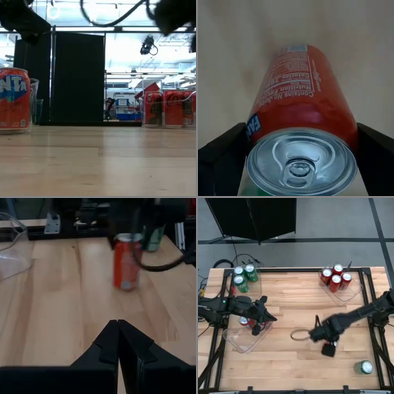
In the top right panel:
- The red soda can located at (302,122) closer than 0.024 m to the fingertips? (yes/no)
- no
